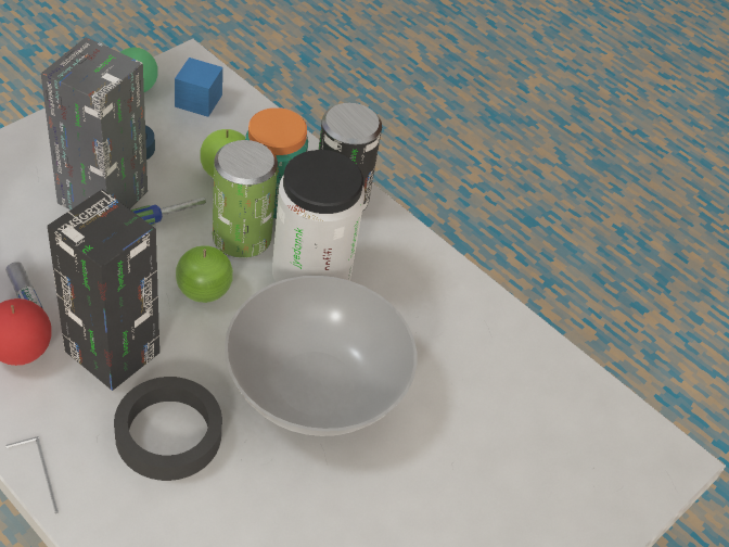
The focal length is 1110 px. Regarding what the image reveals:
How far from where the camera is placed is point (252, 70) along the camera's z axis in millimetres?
2375

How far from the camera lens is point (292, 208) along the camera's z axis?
3.593 feet

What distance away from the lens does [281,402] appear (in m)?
1.098

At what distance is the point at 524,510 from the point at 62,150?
60.0 cm

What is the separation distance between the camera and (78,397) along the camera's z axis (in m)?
1.079

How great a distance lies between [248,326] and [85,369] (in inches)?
6.64

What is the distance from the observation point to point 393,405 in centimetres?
104.4

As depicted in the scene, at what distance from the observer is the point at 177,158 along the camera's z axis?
1310 mm

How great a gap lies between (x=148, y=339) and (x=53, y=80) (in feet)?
0.899

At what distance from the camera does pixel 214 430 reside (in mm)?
1046

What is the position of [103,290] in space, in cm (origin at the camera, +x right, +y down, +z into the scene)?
(-22.9, 1.5, 97.1)

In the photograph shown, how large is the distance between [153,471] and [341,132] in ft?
1.350

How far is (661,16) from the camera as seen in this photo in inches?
105.49

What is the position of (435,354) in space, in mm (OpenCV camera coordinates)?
(74, 85, 1167)

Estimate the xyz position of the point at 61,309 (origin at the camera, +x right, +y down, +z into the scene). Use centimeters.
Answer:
(-29.0, 3.5, 105.7)

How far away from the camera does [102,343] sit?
103.8 cm
